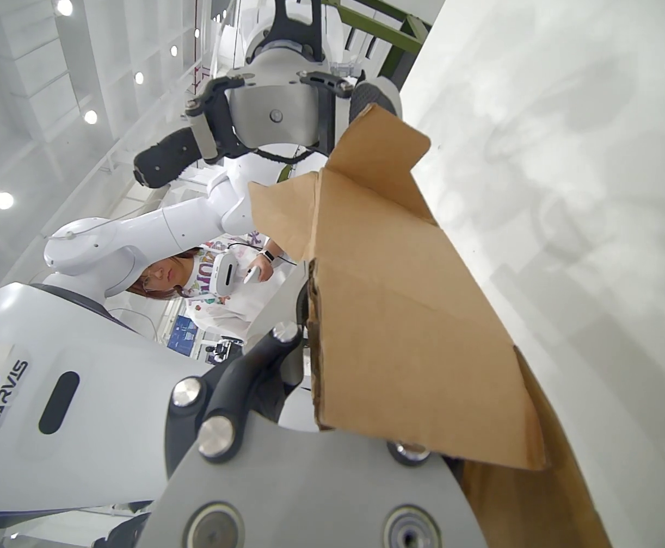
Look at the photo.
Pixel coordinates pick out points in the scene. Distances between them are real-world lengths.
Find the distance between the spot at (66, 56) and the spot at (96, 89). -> The spot at (66, 56) and the spot at (96, 89) are 53.9 centimeters apart.
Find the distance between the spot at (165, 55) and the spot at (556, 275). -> The spot at (165, 55) and the spot at (556, 275) are 665.0 centimeters apart.
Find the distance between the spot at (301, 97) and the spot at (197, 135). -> The spot at (301, 97) and the spot at (197, 135) are 6.6 centimeters apart.
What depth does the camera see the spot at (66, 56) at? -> The distance between the lens and the spot at (66, 56) is 293.7 centimeters.
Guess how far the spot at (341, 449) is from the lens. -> The depth of the spot at (341, 449) is 5.8 centimeters.
